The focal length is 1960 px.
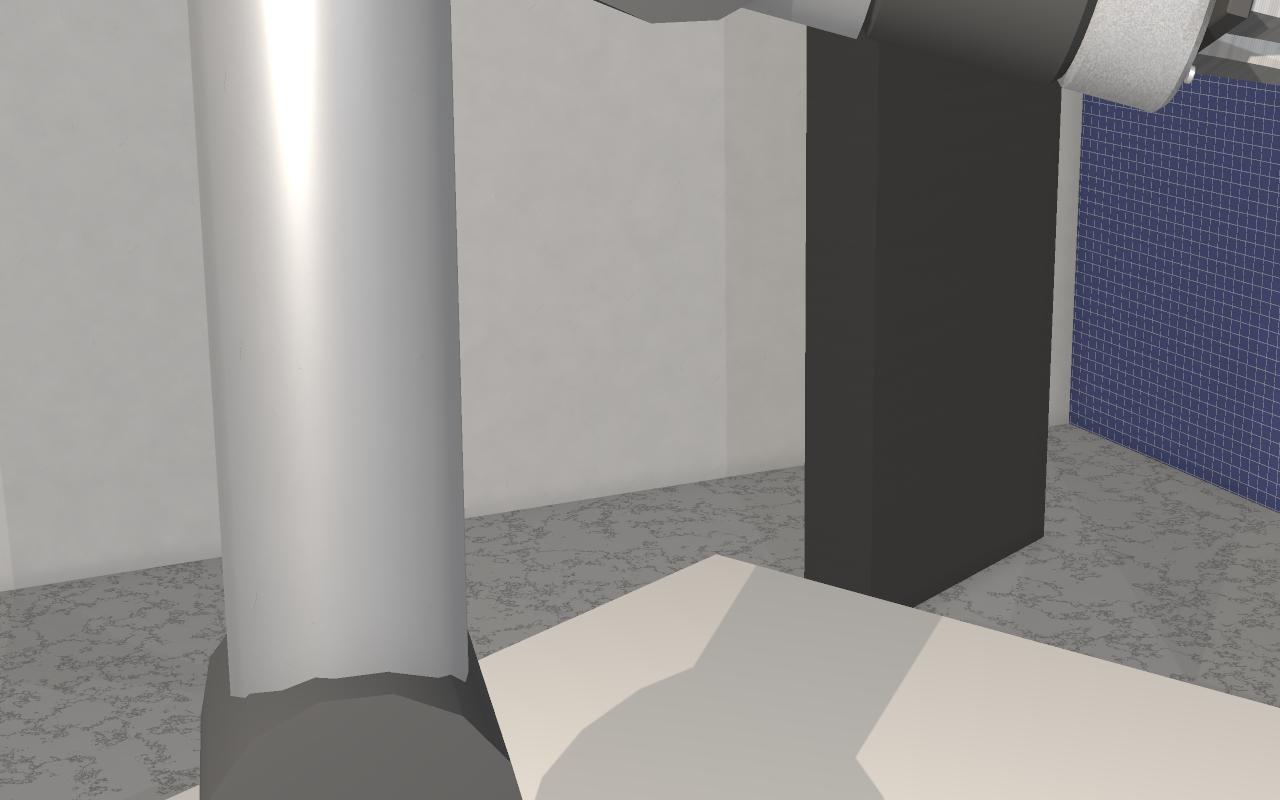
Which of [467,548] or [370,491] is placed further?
[467,548]

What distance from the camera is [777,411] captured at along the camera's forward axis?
163.50 inches

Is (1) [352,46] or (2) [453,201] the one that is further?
(2) [453,201]

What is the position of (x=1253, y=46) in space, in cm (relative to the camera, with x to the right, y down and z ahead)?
(17.6, -10.1, 56.2)

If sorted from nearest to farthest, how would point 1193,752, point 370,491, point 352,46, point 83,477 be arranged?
point 352,46, point 370,491, point 1193,752, point 83,477

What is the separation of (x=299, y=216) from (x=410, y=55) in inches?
1.80

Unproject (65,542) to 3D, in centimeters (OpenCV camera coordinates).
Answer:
(-105.5, 26.2, 360.6)

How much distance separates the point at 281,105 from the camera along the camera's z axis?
17.84 inches

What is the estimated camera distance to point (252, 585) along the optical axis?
0.492 m

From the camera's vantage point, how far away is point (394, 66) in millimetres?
458

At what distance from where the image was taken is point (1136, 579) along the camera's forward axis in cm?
353.2

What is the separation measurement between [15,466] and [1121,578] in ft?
6.569

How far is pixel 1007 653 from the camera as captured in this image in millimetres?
1066

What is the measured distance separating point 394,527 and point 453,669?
48 mm

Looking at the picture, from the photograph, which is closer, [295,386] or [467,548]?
[295,386]

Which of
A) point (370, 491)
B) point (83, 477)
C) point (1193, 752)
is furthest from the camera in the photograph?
point (83, 477)

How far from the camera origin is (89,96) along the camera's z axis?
343.0cm

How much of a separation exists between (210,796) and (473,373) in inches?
133.18

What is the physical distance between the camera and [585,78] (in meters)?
3.794

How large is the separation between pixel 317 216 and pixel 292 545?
0.272 feet

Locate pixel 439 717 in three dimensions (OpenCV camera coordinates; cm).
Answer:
(-5.0, 7.8, 48.5)

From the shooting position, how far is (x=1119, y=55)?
529 millimetres

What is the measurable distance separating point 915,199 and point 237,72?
2814 millimetres
